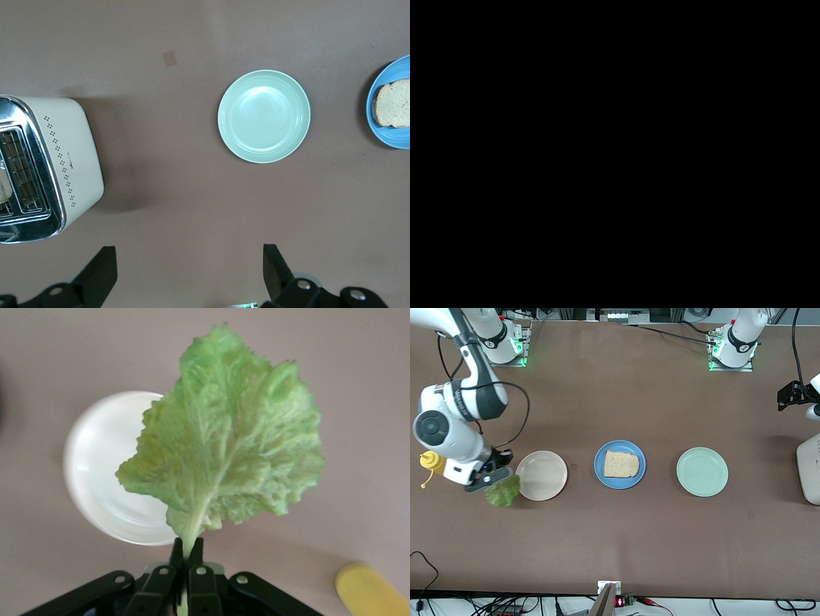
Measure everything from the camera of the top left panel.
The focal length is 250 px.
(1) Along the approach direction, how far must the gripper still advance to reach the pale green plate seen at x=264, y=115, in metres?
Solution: 0.395 metres
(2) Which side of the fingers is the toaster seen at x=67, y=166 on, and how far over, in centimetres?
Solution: 24.2 centimetres to the left
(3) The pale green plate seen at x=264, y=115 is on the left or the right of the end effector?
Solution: right
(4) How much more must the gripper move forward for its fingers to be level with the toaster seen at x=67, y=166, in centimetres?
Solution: 28.3 centimetres
